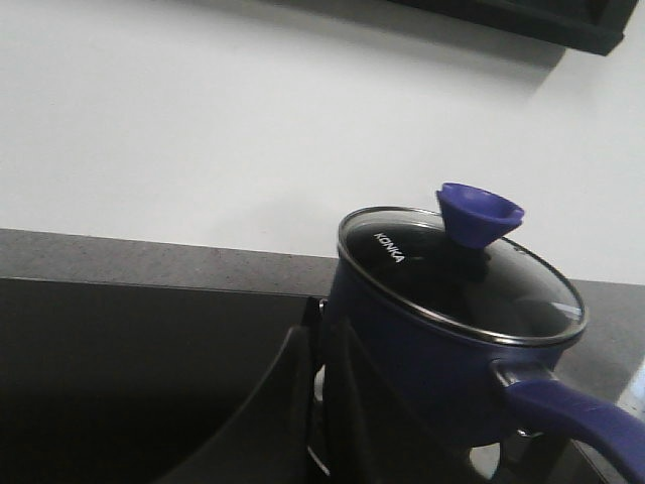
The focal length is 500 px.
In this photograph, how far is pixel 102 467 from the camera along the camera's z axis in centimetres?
31.5

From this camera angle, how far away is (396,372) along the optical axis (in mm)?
295

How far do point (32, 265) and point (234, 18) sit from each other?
1.011 feet

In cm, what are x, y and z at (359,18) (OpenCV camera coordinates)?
(3.7, -20.8, 51.2)

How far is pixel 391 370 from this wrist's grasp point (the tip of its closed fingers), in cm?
19.4

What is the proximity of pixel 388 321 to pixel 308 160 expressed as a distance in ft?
1.028

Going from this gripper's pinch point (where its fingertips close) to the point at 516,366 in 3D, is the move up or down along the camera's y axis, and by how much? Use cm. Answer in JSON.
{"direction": "down", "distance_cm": 4.4}

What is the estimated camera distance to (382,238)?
331 mm

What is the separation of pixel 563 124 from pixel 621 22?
0.142 m

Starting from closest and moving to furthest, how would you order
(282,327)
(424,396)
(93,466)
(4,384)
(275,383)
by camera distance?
(275,383), (424,396), (93,466), (4,384), (282,327)

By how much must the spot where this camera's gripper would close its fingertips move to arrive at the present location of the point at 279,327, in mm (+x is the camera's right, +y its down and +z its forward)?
(-42, 68, 363)

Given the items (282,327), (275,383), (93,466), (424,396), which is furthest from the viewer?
(282,327)

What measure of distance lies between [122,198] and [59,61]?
0.482 feet

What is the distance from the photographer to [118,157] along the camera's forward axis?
0.521m

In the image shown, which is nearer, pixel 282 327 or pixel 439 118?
pixel 282 327

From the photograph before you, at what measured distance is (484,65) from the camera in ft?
1.850

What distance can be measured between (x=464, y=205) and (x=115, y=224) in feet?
1.291

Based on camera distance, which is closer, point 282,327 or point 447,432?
point 447,432

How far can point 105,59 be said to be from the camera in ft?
1.564

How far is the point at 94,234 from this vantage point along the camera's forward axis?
21.81 inches

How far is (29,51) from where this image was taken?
1.513 feet

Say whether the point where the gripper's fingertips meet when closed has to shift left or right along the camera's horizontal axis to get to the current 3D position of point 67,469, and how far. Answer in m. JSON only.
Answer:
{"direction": "left", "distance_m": 0.157}

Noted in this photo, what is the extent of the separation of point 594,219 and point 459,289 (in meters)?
0.506

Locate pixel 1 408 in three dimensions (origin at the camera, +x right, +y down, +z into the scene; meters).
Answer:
(-0.216, 0.126, 0.337)

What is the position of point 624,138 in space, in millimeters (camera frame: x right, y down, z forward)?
(388, -107, 646)

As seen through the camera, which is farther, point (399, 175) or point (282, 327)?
point (399, 175)

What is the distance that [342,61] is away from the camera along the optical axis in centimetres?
52.7
